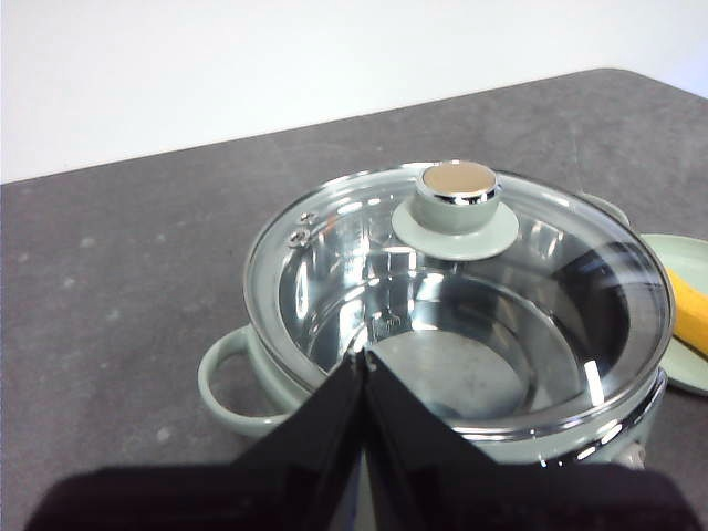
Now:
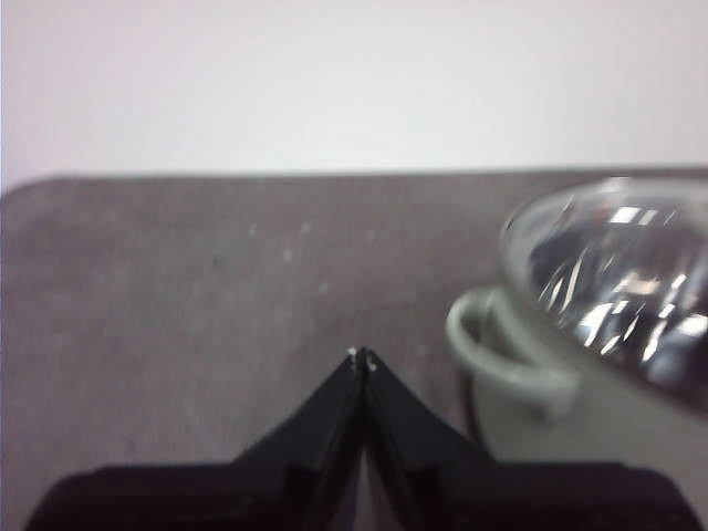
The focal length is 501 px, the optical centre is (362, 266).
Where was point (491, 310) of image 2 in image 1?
[247, 348]
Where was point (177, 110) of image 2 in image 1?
out of view
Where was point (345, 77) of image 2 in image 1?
[95, 56]
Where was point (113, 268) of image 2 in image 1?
out of view
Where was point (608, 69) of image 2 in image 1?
[371, 13]
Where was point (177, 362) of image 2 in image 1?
out of view
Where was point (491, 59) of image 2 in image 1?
[253, 16]
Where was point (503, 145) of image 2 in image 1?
[289, 103]
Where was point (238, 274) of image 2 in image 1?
[13, 320]
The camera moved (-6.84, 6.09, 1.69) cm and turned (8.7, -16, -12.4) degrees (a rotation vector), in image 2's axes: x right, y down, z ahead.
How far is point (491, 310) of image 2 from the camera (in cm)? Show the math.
Match in image 1: (247, 348)
Lens distortion: small
With the camera's turn undone = (247, 348) rotated by (-8.7, 16, 12.4) degrees = (363, 413)
Parallax in x = 363 - 491 = -128 px
Pixels from centre = 363 - 362 = 1 px
Depth = (focal length × move right - pixels from centre × move ahead) / parallax = (501 × (-6.84) - 1 × 1.69) / (-128) = (-3426.84 - 1.69) / (-128) = -3428.53 / (-128) = 26.8 cm
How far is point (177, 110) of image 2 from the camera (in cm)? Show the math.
Match in image 1: out of view, so can't triangulate
Depth ≈ 72.3 cm
